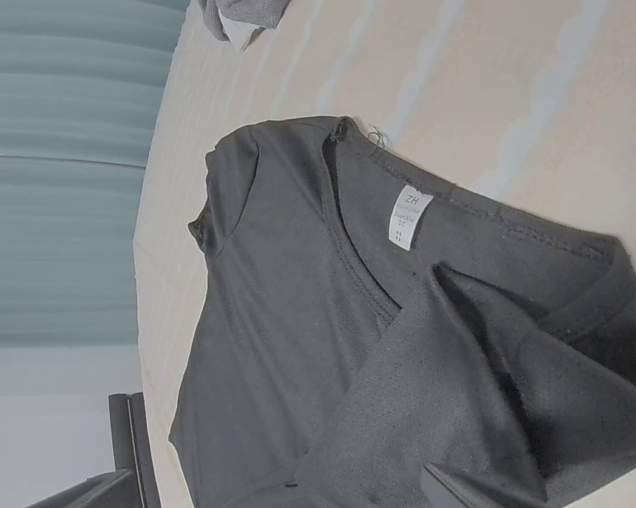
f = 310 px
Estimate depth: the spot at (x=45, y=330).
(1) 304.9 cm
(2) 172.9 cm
2
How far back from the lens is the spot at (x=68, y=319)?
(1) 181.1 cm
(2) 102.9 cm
1
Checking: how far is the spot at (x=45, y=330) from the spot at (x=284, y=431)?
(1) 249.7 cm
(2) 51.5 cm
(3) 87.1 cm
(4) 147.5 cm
1
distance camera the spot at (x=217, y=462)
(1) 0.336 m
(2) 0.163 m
1
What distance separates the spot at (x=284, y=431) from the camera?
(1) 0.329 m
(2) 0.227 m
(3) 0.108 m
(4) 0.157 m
2
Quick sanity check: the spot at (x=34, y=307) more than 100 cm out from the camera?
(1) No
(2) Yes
2
